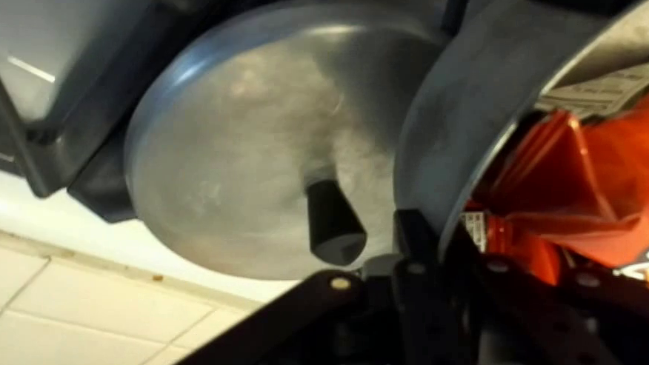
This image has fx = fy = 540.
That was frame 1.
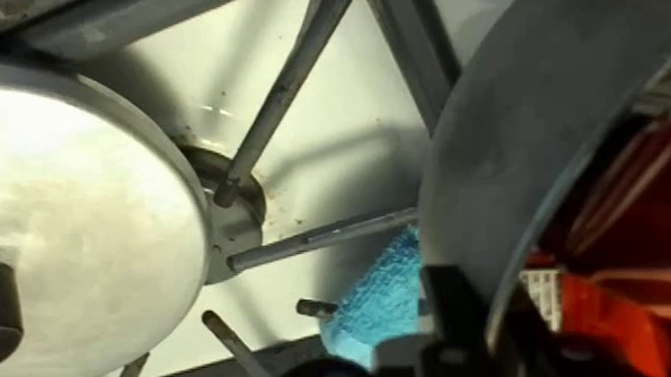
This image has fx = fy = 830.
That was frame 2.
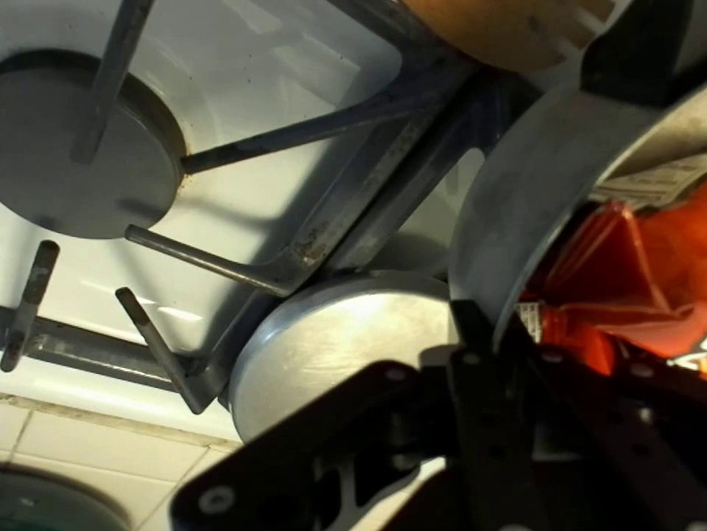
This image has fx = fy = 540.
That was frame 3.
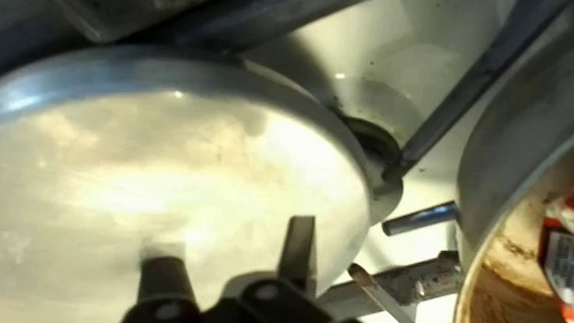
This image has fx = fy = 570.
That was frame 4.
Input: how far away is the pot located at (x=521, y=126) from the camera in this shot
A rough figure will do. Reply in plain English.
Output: The pot located at (x=521, y=126) has a depth from the camera of 15 cm.
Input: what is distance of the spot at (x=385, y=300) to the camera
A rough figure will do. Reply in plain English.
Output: The distance from the camera to the spot at (x=385, y=300) is 28 cm.
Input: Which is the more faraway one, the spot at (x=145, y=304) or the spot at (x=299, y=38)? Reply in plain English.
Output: Between the spot at (x=299, y=38) and the spot at (x=145, y=304), the one that lies farther from the camera is the spot at (x=299, y=38).
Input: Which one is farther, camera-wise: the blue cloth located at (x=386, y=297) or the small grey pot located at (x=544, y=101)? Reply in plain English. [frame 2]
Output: Depth comparison of the blue cloth located at (x=386, y=297) and the small grey pot located at (x=544, y=101): the farther is the blue cloth.
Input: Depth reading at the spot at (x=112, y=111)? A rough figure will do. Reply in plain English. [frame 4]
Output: The camera is separated from the spot at (x=112, y=111) by 14 cm.
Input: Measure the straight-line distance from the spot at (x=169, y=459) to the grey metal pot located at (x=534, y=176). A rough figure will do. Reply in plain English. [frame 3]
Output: A straight line from the spot at (x=169, y=459) to the grey metal pot located at (x=534, y=176) would be 35 cm long.
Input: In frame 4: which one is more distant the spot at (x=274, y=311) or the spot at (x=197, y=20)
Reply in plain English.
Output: Between the spot at (x=274, y=311) and the spot at (x=197, y=20), the more distant from the lens is the spot at (x=197, y=20).
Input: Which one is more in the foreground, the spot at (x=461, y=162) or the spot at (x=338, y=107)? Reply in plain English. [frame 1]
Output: Measured from the camera, the closer of the spot at (x=461, y=162) and the spot at (x=338, y=107) is the spot at (x=461, y=162).
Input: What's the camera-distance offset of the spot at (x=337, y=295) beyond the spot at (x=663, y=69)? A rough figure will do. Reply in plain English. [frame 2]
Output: Taking the spot at (x=663, y=69) as the reference, the spot at (x=337, y=295) is farther away by 27 cm.
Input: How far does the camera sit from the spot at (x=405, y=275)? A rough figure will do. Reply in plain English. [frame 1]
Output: The distance from the camera to the spot at (x=405, y=275) is 12 cm.
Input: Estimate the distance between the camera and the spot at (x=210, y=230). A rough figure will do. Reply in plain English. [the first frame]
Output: Seen from the camera, the spot at (x=210, y=230) lies at a depth of 24 cm.
